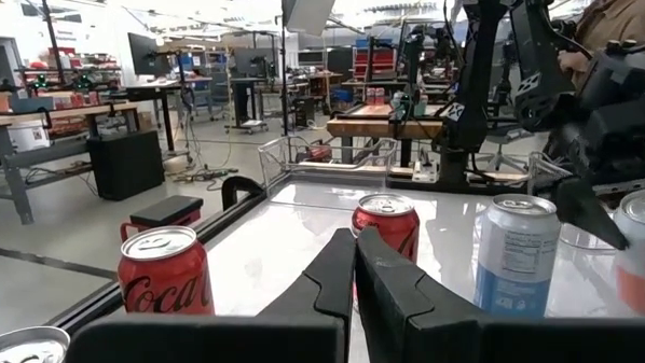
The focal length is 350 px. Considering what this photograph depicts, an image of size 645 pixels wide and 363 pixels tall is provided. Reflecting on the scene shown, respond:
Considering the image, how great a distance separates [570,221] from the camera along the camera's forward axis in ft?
1.23

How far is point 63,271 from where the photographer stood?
215.1cm

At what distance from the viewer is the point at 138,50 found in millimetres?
3533

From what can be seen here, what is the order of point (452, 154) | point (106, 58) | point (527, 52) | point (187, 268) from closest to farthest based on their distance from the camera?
point (187, 268) → point (527, 52) → point (452, 154) → point (106, 58)

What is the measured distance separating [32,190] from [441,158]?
435.3 cm

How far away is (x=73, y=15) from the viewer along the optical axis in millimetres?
4020

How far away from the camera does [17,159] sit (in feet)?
8.99

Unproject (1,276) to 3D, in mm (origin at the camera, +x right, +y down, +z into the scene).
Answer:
(-1965, 581, 2127)

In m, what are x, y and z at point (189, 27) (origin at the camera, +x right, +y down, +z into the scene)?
(-1.723, -1.998, 4.537)

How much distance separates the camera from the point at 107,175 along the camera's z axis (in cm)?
324.3

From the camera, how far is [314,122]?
15.620ft

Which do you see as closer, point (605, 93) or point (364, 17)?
point (605, 93)

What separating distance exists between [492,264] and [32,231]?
3.43 meters

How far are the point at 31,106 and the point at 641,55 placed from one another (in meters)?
3.59

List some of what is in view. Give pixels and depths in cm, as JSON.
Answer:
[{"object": "red cans", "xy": [166, 274], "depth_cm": 25.4}]

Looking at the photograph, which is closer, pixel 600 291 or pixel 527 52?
pixel 600 291

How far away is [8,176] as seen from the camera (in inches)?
106.93

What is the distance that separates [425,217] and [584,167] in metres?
0.28
